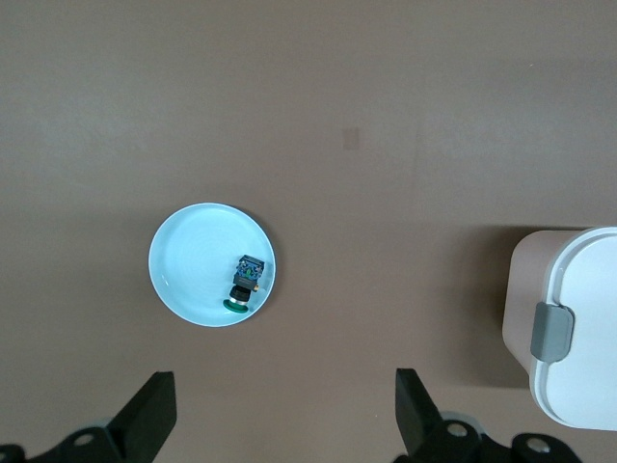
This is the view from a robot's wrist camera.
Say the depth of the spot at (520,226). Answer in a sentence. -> The spot at (520,226) sits about 53.4 cm away.
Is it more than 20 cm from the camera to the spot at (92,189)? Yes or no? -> Yes.
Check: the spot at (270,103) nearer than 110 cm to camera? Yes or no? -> Yes.
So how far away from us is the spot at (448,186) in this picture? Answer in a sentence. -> It's about 52.8 cm away.
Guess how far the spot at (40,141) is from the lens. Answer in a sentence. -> I'd estimate 52.9 cm.
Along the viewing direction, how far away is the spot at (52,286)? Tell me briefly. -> Close to 56.4 cm.
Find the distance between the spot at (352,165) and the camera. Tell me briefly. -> Close to 52.6 cm.
